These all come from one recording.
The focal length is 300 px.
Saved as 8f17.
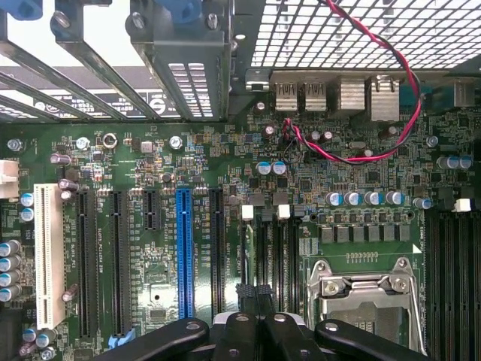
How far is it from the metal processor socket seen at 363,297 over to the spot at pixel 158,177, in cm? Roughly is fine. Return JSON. {"value_cm": 15}
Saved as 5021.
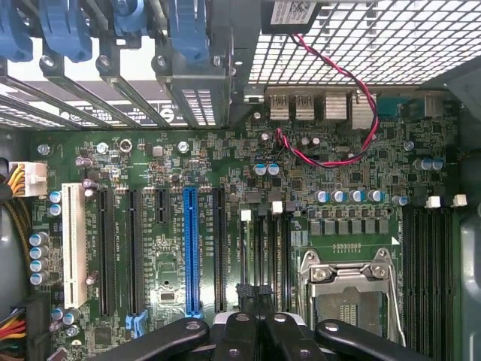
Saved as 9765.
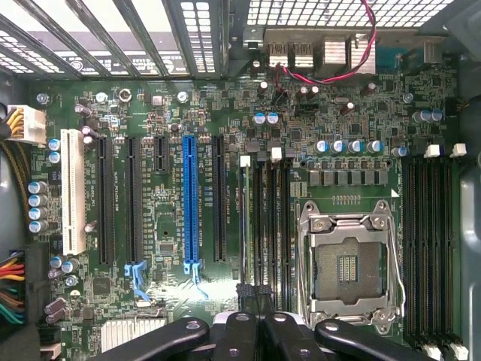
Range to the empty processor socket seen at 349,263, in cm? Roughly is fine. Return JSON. {"value_cm": 22}
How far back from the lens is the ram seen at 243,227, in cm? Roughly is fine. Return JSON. {"value_cm": 22}
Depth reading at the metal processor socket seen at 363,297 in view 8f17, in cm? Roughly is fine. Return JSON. {"value_cm": 19}
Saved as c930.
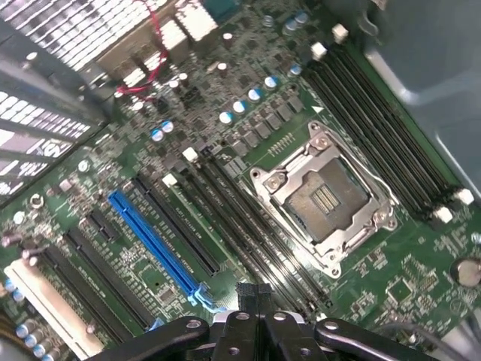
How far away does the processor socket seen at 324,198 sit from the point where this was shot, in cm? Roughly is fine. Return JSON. {"value_cm": 22}
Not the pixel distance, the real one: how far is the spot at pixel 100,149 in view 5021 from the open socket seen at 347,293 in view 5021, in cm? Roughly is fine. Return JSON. {"value_cm": 21}
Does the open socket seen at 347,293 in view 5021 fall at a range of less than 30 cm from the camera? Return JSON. {"value": true}
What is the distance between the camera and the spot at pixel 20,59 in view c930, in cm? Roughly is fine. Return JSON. {"value_cm": 14}
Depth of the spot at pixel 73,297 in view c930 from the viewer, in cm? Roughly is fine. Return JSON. {"value_cm": 21}
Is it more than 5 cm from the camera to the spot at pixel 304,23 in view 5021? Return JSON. {"value": true}
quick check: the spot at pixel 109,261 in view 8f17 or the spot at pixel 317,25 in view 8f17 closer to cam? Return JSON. {"value": "spot at pixel 317,25 in view 8f17"}
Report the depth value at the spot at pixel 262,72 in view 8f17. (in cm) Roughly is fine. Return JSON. {"value_cm": 16}
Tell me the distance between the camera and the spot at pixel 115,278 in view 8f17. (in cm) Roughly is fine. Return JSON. {"value_cm": 18}
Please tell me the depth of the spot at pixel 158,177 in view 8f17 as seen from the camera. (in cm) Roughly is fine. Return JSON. {"value_cm": 19}
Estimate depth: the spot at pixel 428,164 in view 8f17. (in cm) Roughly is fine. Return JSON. {"value_cm": 20}
